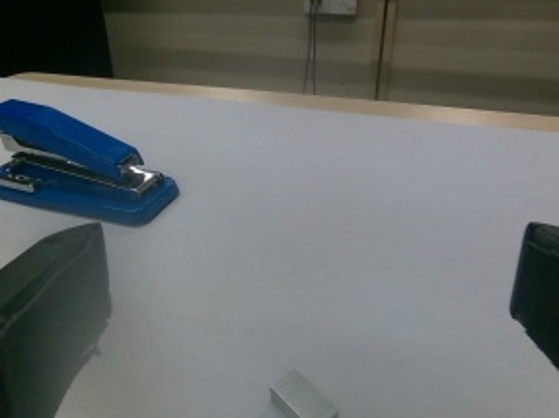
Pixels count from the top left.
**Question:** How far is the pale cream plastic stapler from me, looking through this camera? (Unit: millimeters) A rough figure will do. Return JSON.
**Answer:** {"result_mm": null}

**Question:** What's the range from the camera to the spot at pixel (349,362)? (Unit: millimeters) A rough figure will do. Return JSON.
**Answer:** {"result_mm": 176}

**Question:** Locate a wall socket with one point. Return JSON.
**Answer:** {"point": [330, 0]}

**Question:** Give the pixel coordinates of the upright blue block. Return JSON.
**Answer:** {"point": null}

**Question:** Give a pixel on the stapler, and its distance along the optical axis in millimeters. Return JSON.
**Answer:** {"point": [76, 168], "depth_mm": 277}

